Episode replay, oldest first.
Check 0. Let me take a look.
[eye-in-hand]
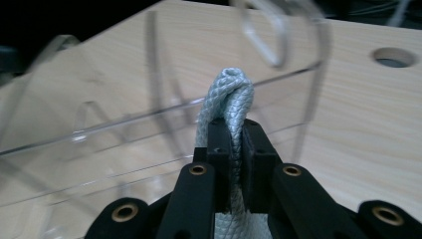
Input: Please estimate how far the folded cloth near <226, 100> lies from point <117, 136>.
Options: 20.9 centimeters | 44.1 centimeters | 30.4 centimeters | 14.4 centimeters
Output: 20.9 centimeters
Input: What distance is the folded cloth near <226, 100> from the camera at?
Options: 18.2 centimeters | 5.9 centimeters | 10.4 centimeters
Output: 10.4 centimeters
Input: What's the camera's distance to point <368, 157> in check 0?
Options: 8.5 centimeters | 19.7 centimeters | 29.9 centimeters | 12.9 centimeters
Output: 19.7 centimeters
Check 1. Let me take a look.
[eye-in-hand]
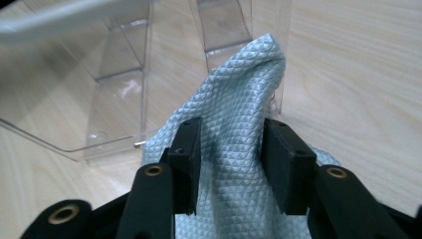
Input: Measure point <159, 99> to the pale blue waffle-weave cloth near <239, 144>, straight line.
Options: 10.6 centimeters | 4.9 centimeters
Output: 10.6 centimeters
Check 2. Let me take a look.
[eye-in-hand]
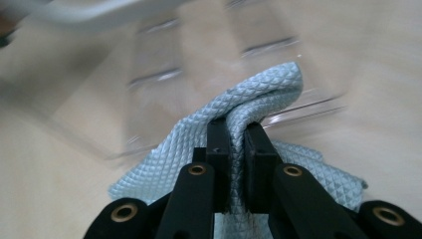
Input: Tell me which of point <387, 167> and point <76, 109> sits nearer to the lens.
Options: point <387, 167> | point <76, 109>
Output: point <387, 167>
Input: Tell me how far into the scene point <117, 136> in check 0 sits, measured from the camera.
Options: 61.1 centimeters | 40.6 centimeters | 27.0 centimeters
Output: 27.0 centimeters
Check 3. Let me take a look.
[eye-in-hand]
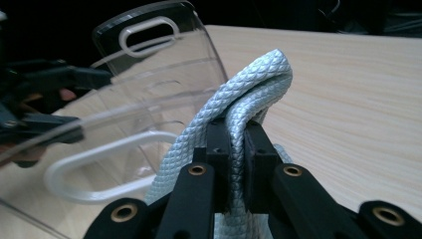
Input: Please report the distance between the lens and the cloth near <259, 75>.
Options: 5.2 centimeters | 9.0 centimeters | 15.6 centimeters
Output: 9.0 centimeters
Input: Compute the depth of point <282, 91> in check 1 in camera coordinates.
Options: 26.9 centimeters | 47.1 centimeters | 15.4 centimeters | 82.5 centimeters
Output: 15.4 centimeters
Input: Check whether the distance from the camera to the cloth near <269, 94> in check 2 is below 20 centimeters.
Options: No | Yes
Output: Yes
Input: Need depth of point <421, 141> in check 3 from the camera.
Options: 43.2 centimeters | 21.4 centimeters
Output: 21.4 centimeters
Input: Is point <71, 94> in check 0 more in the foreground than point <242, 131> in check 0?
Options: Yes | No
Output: No
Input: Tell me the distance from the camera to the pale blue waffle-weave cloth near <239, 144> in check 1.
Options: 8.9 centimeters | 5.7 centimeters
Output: 8.9 centimeters
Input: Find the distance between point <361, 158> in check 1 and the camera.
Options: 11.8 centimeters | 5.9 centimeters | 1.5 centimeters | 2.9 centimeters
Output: 11.8 centimeters
